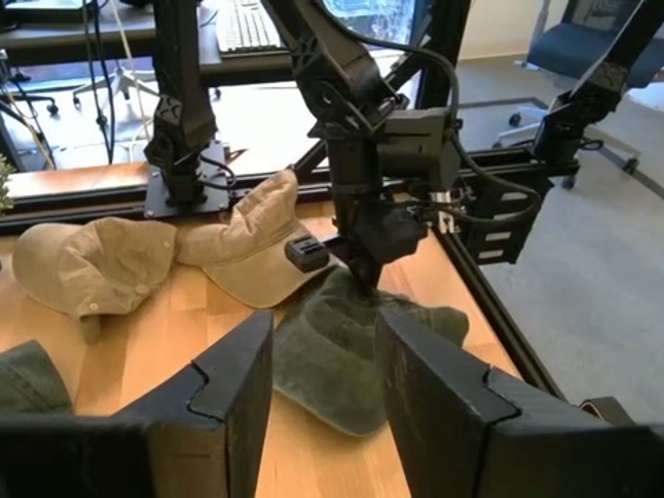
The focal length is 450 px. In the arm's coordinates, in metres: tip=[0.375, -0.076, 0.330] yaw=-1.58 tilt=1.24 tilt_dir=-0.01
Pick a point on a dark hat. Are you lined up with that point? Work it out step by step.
Dark hat: at (13, 385)
Spot straight below the gripper: below the picture
Error right in the picture ~ -0.273 m
Error up in the picture ~ 0.184 m
Picture right, in the arm's axes = (cos(yaw), sin(yaw)) = (cos(-1.58), sin(-1.58)) = (-0.009, -1.000)
Picture up, in the arm's axes = (-sin(yaw), cos(yaw)) = (1.000, -0.009)
Move = error right * picture right + error up * picture up = -0.273 * (-0.009, -1.000) + 0.184 * (1.000, -0.009) = (0.186, 0.271) m
Target = tip + move = (0.375, -0.076) + (0.186, 0.271) = (0.561, 0.195) m
Distance to move = sqrt(0.186**2 + 0.271**2) = 0.329 m
Lined up (within 0.02 m)? 0.329 >= 0.02, so no
